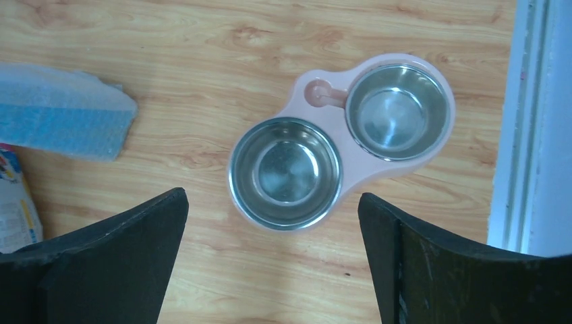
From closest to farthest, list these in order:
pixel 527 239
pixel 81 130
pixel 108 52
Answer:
pixel 81 130, pixel 527 239, pixel 108 52

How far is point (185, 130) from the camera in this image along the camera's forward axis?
16.04 inches

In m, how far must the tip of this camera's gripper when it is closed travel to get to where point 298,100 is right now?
0.220

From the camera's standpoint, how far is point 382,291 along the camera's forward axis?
11.4 centimetres

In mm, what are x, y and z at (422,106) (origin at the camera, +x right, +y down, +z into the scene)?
(178, -69, 367)

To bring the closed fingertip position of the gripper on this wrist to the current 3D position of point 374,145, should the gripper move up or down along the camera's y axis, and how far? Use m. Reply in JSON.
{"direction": "up", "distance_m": 0.037}

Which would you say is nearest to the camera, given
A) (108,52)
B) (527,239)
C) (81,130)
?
(81,130)

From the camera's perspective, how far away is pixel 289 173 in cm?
38.1

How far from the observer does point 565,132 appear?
37.4 centimetres

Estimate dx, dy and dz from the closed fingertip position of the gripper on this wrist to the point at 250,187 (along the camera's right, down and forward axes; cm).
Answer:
(-3.5, 1.6, 21.7)

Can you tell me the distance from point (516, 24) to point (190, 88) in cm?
45.8

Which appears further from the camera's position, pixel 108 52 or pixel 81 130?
pixel 108 52

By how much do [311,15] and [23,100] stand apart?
1.140ft

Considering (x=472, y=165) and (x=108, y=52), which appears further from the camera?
(x=108, y=52)

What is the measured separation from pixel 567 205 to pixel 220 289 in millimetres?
459

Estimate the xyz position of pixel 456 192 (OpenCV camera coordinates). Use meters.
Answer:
(0.231, 0.043, 0.382)

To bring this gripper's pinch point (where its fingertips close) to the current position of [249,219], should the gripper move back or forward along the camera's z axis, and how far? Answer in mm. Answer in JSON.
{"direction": "forward", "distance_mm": 195}

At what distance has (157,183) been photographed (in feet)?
1.330

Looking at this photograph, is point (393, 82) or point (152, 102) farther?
point (152, 102)

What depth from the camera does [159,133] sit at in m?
0.409

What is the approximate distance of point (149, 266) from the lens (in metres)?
0.107

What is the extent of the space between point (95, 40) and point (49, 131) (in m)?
0.190

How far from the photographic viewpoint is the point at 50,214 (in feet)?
1.351

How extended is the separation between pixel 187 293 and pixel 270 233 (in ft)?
0.467

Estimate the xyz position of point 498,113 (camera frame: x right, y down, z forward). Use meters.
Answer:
(0.290, -0.063, 0.386)

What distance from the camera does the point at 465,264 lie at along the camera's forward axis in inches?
2.36

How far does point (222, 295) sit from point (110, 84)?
1.114ft
